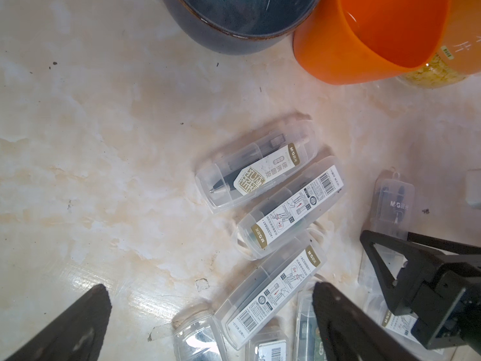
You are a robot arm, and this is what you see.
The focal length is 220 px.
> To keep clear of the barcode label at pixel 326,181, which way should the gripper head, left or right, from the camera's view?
Left.
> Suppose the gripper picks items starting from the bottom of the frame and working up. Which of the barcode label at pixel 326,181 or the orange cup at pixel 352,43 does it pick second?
The orange cup.
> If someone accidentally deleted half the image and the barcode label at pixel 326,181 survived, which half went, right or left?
Left.
